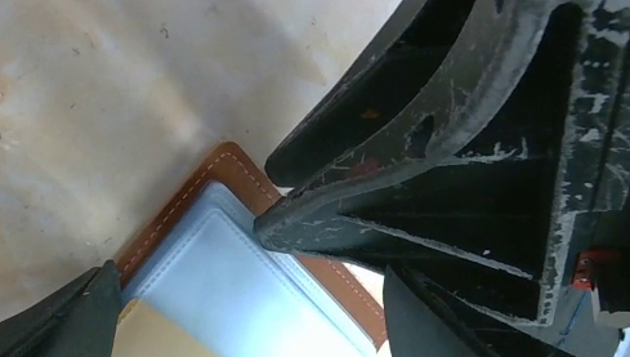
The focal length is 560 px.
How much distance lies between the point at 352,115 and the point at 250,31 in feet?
0.16

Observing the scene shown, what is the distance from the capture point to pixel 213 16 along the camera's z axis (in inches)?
6.65

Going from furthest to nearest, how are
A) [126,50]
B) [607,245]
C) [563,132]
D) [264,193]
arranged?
[264,193] → [126,50] → [607,245] → [563,132]

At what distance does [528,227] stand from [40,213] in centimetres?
12.0

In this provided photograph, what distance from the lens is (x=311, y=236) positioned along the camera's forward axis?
0.506 ft

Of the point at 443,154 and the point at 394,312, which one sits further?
the point at 394,312

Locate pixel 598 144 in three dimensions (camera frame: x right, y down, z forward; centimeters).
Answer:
(4.0, -0.5, 8.4)

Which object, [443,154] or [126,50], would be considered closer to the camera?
[443,154]

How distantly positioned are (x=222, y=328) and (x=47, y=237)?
0.06 m

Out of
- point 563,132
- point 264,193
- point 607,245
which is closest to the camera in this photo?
point 563,132

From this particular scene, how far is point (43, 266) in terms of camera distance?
0.14 m

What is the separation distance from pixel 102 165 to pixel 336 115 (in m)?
0.07

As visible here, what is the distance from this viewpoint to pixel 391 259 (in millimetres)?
154

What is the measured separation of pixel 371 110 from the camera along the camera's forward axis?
0.493 feet

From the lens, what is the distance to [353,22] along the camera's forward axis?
0.20 metres

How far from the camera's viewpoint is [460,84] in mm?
92

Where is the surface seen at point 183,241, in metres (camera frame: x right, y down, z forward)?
(-0.038, 0.018, 0.156)

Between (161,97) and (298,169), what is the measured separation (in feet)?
0.15

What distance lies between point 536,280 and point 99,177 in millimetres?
112

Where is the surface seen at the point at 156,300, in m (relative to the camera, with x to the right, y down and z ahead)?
(-0.045, 0.034, 0.151)

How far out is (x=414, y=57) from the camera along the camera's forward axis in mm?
135

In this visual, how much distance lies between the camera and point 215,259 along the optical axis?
162 mm

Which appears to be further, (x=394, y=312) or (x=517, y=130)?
(x=394, y=312)
